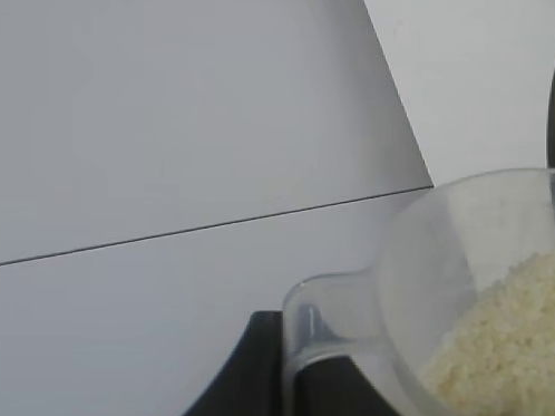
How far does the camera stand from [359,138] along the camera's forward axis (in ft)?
1.859

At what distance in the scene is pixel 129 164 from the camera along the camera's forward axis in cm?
50.0

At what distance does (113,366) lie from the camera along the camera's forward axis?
1.415 ft

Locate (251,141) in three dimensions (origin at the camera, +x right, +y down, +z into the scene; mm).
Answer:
(-24, -62, 539)

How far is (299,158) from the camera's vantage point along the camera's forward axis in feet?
1.784

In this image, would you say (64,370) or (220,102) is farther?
(220,102)

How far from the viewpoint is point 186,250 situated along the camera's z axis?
0.482m

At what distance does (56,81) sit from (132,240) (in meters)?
0.160

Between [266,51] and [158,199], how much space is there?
0.194m

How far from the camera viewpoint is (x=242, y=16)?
58.9cm

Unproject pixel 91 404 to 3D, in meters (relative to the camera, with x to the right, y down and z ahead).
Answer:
(-0.133, 0.141, 0.418)

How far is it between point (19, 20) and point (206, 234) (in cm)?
25.8

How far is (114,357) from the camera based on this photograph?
0.434 metres

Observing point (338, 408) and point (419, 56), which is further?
point (419, 56)

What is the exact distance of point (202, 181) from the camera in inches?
20.15

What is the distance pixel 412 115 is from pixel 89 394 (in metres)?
0.331

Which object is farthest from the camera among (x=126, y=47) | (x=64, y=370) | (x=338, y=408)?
(x=126, y=47)

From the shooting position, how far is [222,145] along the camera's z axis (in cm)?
52.9

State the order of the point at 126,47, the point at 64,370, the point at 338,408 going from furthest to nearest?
the point at 126,47
the point at 64,370
the point at 338,408

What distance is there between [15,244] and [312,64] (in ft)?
1.064

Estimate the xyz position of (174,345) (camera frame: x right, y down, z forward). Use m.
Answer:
(-0.080, 0.106, 0.448)

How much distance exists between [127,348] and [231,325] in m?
0.081
